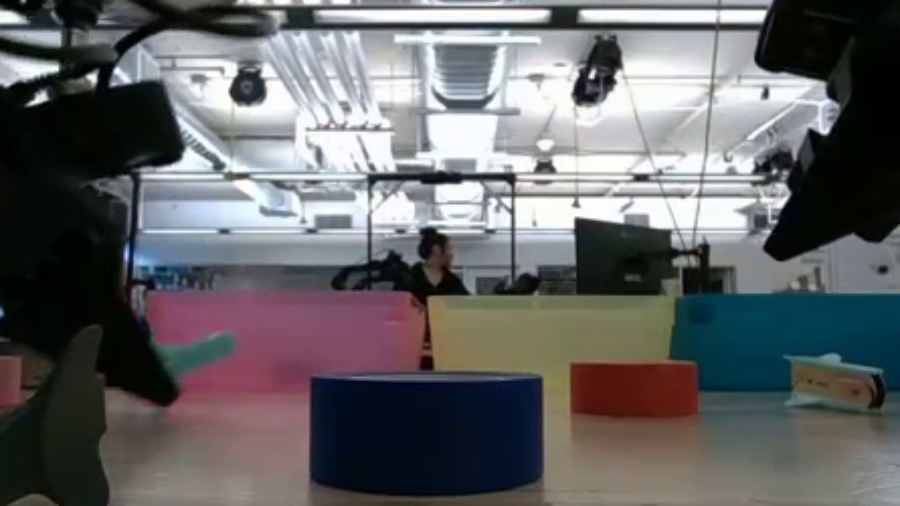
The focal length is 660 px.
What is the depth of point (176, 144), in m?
0.286
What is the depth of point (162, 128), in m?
0.282
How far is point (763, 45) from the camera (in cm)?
34.6
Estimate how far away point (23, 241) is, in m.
0.199
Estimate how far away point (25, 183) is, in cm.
20.0
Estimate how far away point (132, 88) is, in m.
0.277
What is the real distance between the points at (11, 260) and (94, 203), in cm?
2.8
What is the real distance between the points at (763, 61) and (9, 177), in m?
0.346
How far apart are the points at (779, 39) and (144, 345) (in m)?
0.335
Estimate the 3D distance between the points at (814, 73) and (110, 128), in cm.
33.9
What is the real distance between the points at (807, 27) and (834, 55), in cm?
2.2
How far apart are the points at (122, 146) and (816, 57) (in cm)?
33.0
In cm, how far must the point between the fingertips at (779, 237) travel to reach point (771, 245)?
1.6
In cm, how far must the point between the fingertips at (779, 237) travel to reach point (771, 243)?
1.6
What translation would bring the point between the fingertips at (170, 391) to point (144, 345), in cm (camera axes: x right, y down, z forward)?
-0.3, -2.4, -2.0
